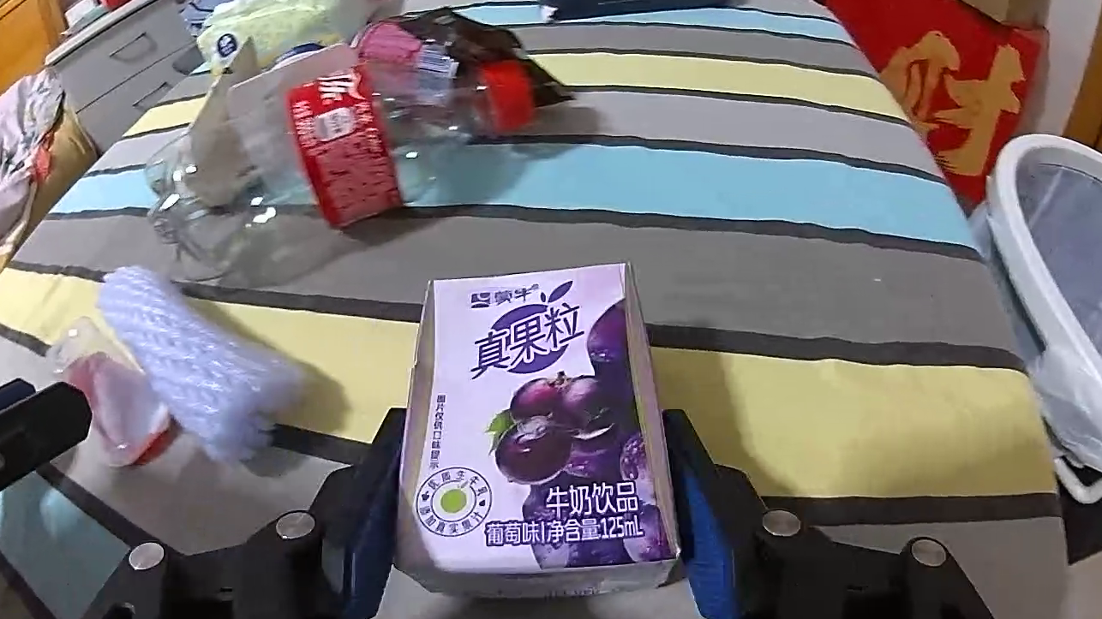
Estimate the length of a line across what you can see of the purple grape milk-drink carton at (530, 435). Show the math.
Actual span ~ 4.9 cm
Endpoints: (402, 447), (660, 423)
Apparent span = sqrt((660 - 402)**2 + (447 - 423)**2) = 259 px
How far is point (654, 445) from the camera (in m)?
0.090
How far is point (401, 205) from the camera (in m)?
0.205
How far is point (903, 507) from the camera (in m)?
0.101
